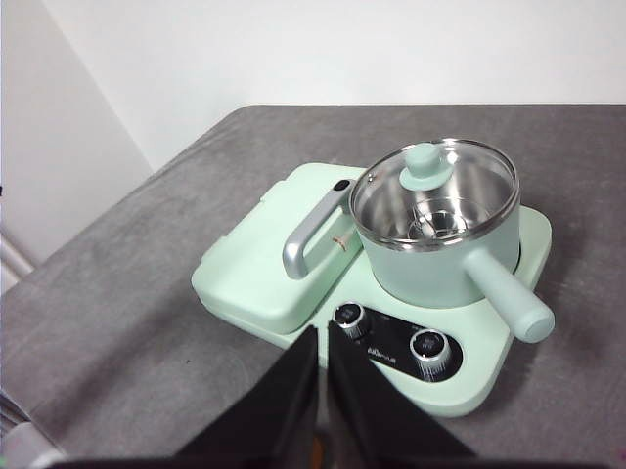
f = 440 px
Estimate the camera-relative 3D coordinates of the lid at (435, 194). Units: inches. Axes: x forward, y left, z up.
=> (16.8, -4.4, 1.5)
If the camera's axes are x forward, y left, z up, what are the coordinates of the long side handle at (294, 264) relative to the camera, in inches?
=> (18.0, 1.1, -1.3)
